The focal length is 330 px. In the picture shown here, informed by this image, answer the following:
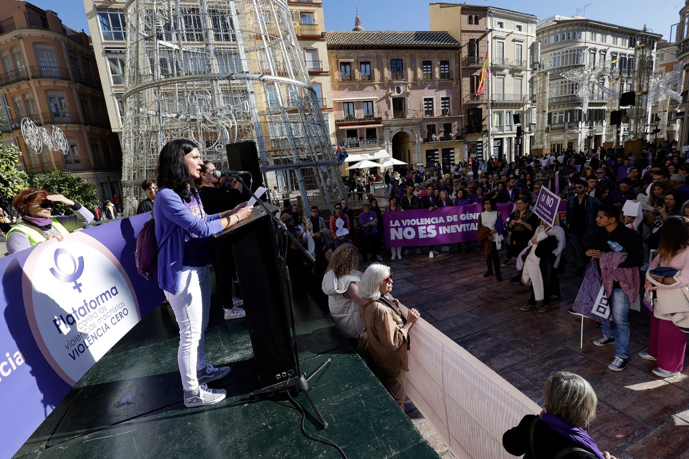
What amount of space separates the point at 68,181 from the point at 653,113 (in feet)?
241

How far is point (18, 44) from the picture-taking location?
24.5 m

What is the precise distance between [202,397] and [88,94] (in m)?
33.9

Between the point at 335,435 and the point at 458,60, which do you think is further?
the point at 458,60

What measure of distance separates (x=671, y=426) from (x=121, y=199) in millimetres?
32807

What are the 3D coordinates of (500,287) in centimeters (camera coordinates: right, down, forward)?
(316, 117, 669)

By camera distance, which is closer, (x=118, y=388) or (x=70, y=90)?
(x=118, y=388)

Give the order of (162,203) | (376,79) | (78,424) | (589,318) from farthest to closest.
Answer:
(376,79), (589,318), (78,424), (162,203)

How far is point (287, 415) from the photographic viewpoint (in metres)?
2.54

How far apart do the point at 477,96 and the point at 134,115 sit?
104 feet

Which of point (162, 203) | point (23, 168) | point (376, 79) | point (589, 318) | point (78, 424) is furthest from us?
point (376, 79)

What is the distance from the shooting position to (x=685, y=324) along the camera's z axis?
3.52 meters

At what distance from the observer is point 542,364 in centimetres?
421

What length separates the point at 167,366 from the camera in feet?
11.2

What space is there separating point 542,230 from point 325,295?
371 cm

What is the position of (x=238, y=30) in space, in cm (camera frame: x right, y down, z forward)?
(-297, -556, 926)

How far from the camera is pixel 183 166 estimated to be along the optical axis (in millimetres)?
2383

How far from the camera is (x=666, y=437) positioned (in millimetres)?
3020

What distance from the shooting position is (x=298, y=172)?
10016 millimetres

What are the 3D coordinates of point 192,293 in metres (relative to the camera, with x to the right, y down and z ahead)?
(-1.12, 0.47, 2.44)

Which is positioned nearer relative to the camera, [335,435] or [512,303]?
[335,435]

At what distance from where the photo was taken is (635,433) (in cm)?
311

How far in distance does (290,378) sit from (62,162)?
31.7 m
